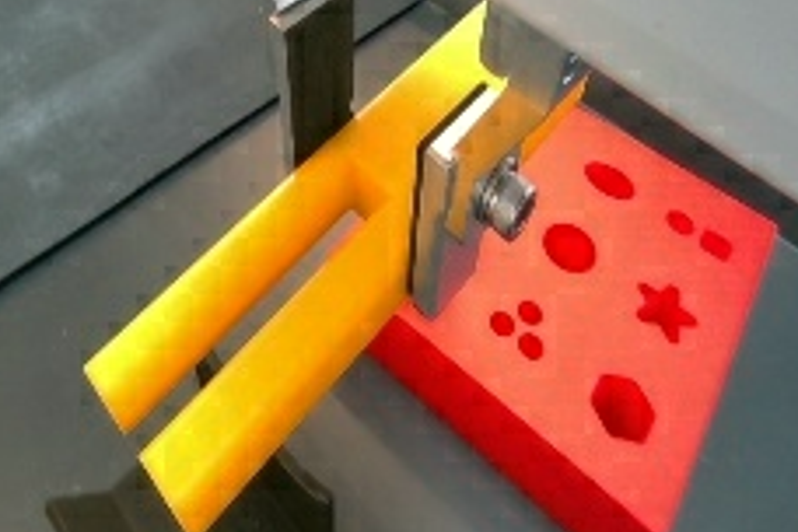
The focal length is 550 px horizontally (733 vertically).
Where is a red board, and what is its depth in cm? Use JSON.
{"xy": [586, 358], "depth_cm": 33.0}
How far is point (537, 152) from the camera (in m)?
0.420
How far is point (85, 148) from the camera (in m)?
0.437
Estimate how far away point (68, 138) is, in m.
0.431
